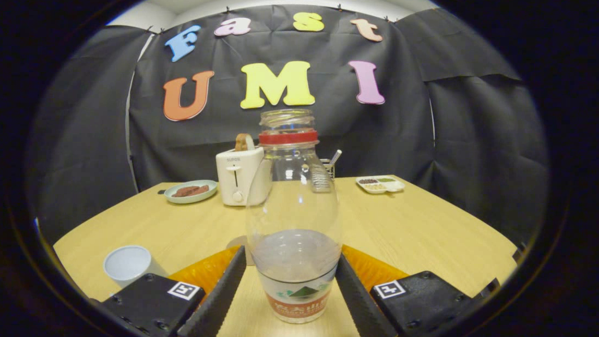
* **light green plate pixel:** (191, 191)
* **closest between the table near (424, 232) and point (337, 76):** table near (424, 232)
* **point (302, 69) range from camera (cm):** 72.9
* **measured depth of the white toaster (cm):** 43.1
